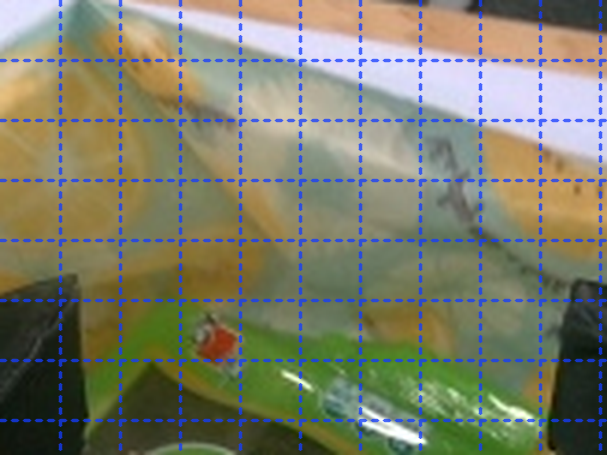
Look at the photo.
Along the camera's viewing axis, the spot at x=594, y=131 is thirteen inches out.
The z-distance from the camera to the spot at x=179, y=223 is eight inches.
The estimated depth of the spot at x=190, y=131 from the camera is seven inches.
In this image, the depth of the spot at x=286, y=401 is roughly eight inches.
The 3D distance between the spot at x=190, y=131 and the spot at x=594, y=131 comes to eight inches.
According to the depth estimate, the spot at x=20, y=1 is sixteen inches from the camera.
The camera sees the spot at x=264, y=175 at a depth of seven inches.
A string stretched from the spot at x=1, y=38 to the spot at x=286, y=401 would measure eleven inches.
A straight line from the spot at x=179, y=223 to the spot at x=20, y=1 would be eleven inches long.
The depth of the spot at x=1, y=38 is fifteen inches.
